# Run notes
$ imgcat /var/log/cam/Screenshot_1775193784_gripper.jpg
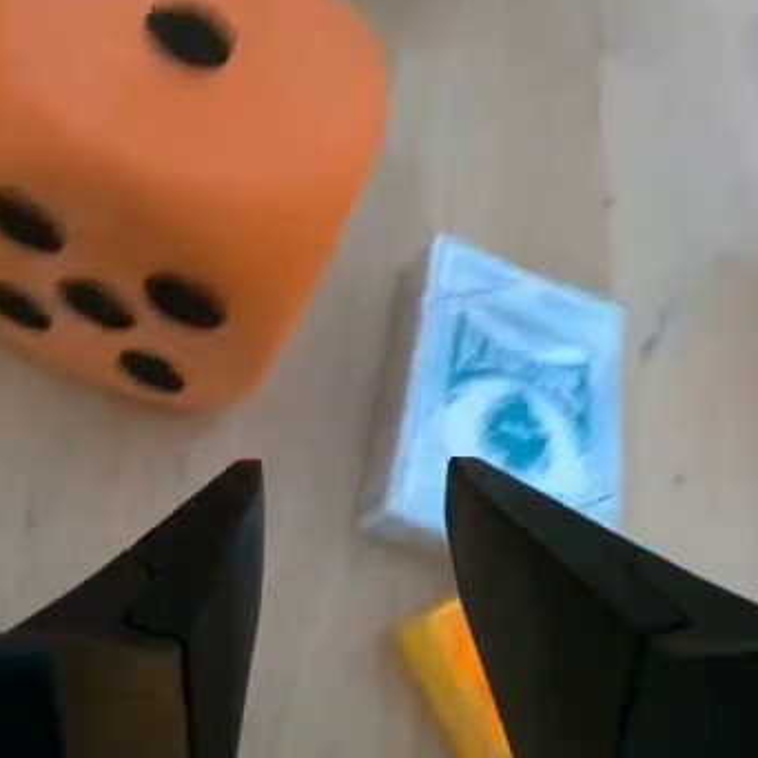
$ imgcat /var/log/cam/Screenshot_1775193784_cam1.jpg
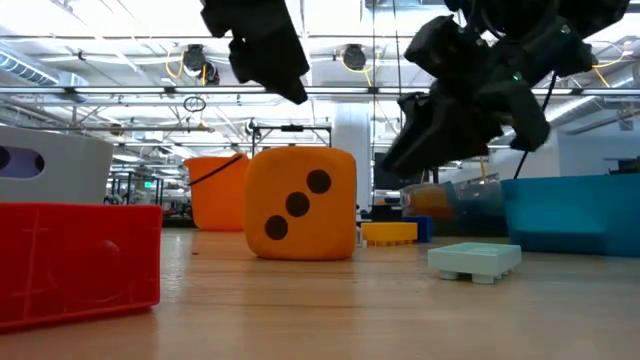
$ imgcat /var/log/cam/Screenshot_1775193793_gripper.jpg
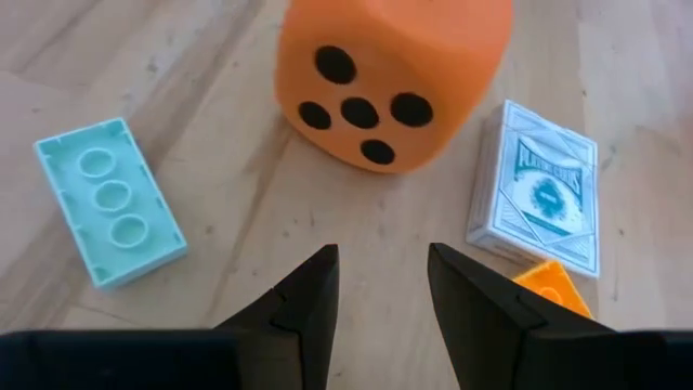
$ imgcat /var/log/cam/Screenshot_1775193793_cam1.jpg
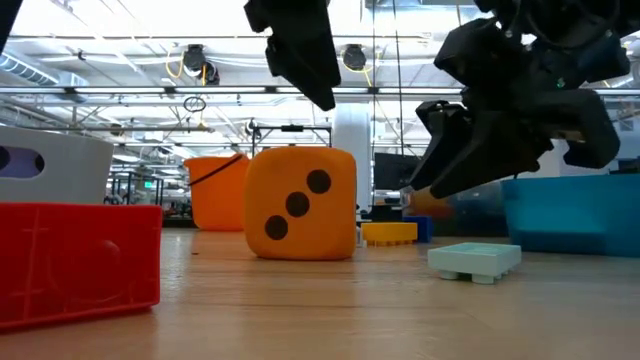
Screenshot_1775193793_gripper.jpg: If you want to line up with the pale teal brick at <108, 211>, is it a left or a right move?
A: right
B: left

B

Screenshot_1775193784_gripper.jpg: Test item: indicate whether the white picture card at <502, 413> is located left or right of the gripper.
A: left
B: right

B

